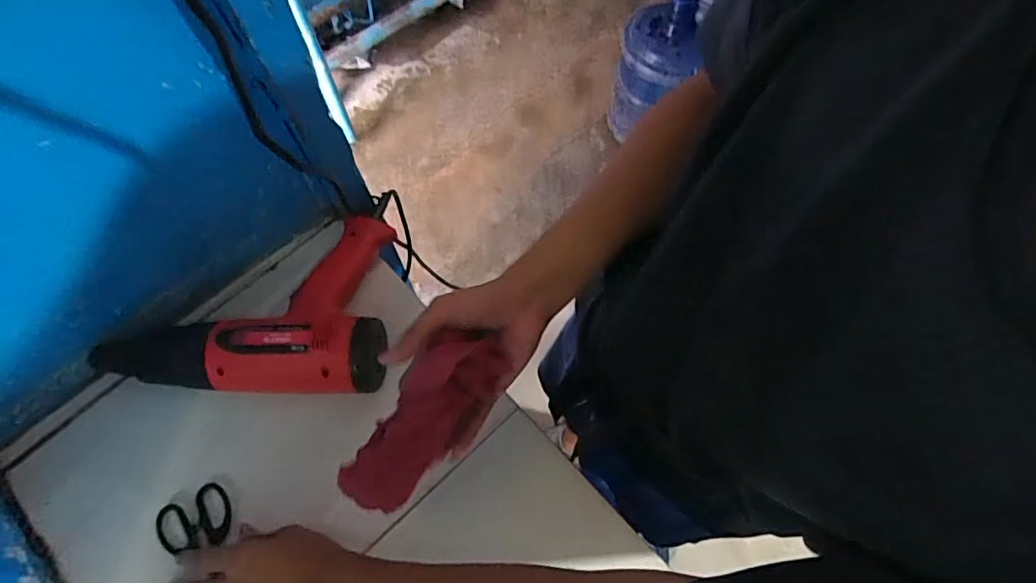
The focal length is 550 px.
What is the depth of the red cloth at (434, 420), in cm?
39.2
